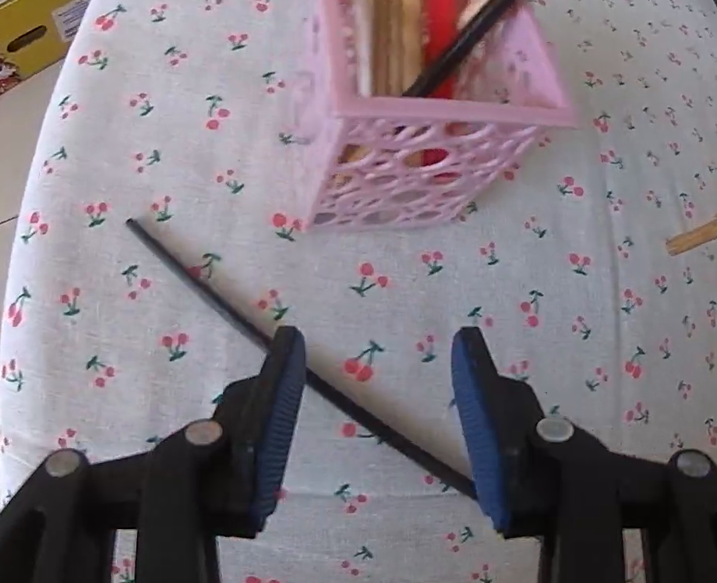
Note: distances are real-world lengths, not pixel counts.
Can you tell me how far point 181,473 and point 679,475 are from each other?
0.084 metres

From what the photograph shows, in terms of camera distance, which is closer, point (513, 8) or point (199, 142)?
point (513, 8)

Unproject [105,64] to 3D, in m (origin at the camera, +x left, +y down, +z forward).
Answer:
(0.127, -0.107, 0.193)

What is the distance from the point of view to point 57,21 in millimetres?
424

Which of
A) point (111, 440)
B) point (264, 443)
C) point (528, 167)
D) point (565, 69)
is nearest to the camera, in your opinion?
point (264, 443)

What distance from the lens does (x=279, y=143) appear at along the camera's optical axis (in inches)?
8.23

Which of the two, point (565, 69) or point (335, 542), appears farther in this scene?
point (565, 69)

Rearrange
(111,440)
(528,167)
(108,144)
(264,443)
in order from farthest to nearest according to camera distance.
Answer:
(528,167) > (108,144) > (111,440) > (264,443)

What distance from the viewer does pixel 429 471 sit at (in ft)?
0.627

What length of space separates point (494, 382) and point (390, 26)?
0.389ft

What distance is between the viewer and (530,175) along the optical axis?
23.9 centimetres

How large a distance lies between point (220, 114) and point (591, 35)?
26.9cm

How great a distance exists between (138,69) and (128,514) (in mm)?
204

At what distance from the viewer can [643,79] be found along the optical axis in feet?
0.953

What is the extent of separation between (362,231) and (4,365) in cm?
17.0

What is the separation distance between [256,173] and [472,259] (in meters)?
0.106

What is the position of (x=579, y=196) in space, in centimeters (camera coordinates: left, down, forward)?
(-12.4, -5.1, 24.4)

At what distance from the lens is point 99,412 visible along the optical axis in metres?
0.165

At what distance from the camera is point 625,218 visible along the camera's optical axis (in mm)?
250

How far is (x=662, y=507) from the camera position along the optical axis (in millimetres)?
65

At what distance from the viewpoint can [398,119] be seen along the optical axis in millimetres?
112

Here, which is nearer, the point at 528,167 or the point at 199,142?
the point at 199,142

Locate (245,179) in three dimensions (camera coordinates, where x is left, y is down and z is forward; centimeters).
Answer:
(5.0, -4.8, 20.2)
